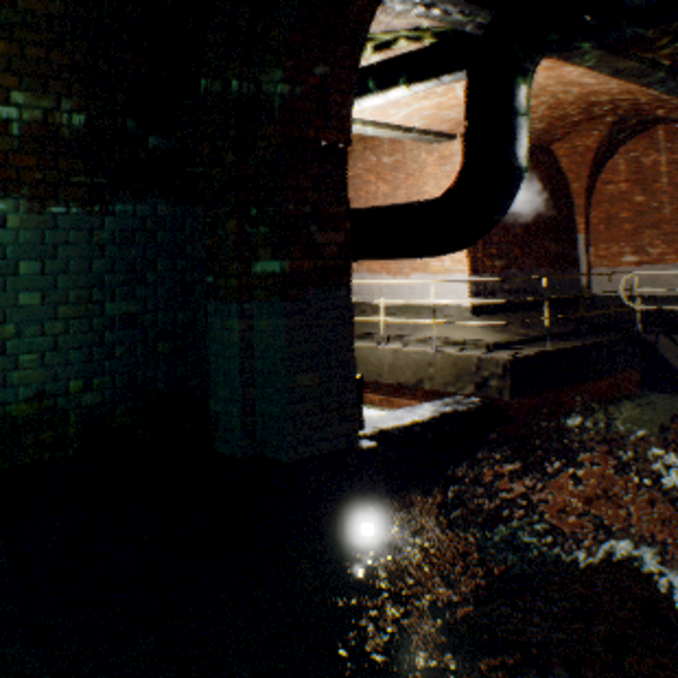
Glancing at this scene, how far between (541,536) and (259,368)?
2154mm

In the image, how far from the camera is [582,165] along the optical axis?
17.8 m

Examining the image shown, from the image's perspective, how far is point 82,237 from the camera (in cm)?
422

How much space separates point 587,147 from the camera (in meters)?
17.2

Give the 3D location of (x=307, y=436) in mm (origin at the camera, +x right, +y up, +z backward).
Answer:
(-235, -590, -4762)

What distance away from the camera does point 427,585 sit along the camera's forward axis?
4.37m

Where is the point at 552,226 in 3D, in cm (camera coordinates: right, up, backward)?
(522, 295, -1788)

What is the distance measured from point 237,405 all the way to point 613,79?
32.2 ft

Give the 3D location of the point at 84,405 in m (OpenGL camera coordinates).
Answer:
(-1.60, -0.39, -4.36)

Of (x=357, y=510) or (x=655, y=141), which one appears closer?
(x=357, y=510)

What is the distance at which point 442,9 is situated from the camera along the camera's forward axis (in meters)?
7.07

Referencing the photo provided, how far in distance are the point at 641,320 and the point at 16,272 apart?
15.9 meters

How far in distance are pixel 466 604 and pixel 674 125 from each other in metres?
16.0

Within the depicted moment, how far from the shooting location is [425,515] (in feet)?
16.6

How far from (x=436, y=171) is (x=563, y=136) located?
12.2 ft

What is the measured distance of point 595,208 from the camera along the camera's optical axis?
60.6 ft

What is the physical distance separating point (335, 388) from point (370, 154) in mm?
13019

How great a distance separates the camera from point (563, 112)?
590 inches

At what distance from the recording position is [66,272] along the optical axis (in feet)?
13.7
